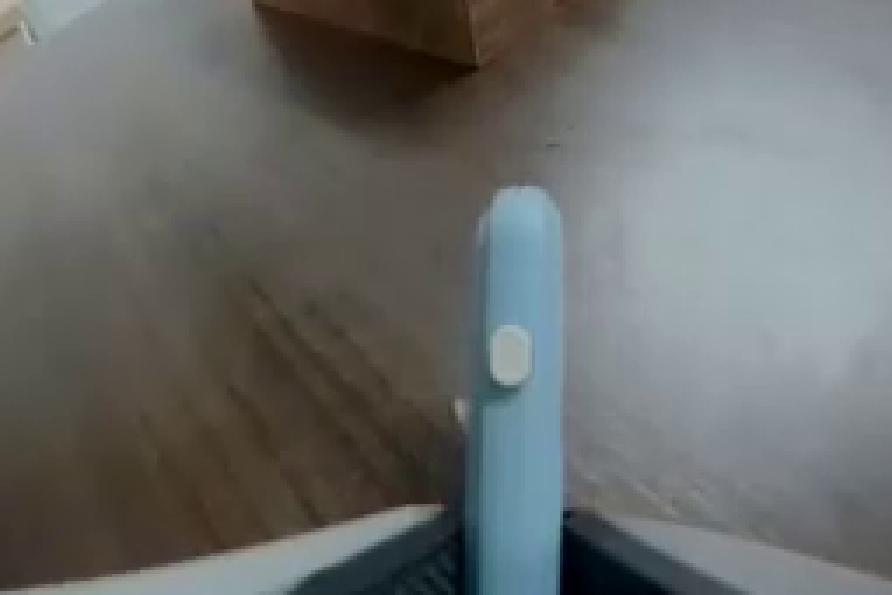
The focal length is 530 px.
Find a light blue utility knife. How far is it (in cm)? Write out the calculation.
Location: (512, 425)
Edges: (463, 488), (564, 488)
Apparent size = 564 − 463 = 101 px
Real size ≈ 1.7 cm
Depth = focal length × real size ÷ apparent size = 530 × 1.7 ÷ 101 = 8.9 cm
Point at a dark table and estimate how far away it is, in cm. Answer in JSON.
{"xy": [890, 250], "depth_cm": 15.1}
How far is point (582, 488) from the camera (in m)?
0.118
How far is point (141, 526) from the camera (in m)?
0.114
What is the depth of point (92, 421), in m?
0.133
